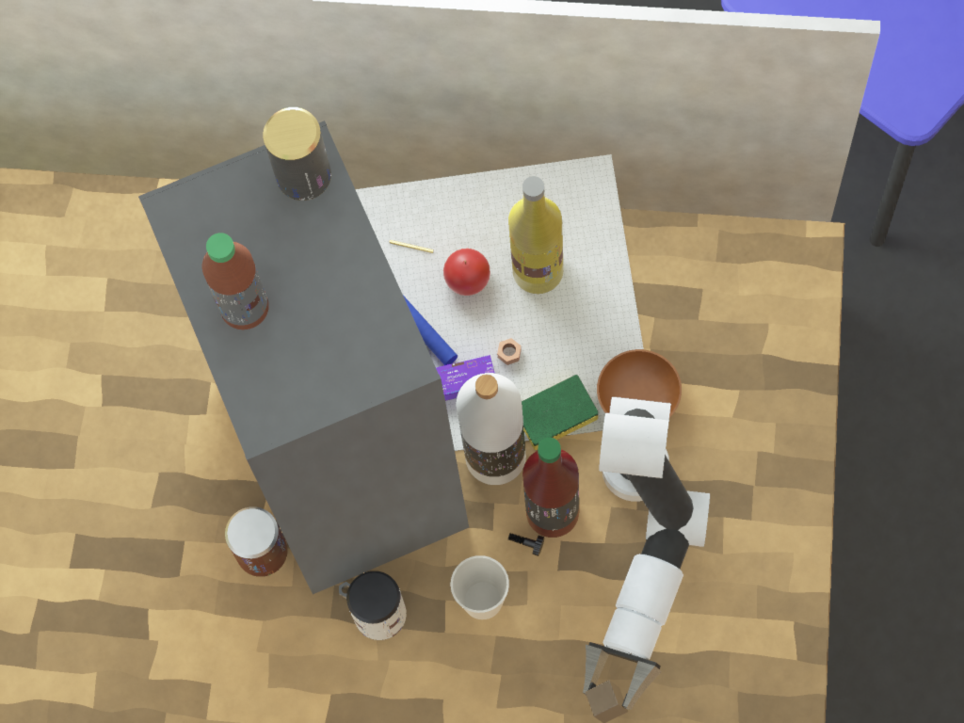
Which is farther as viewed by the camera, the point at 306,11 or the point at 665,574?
the point at 306,11

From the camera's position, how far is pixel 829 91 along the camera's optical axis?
10.519 feet

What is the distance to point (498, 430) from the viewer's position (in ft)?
9.575

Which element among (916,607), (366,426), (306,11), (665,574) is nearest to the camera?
(366,426)

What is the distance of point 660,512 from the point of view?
2.883 m

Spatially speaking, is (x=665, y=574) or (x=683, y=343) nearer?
(x=665, y=574)

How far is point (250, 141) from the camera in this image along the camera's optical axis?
3.554 metres

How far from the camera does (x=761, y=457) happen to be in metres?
3.139

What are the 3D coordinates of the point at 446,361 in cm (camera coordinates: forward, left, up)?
(318.3, 5.1, 0.1)

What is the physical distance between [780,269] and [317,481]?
904 mm

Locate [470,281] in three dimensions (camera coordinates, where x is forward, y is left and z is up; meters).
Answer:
(3.189, 0.017, 0.117)

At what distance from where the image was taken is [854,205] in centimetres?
405.5

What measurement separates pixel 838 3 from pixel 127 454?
1.429 m

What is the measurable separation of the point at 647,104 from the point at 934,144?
992 mm

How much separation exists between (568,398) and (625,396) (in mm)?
87

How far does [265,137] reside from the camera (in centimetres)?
249.9

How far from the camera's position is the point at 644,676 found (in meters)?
2.886
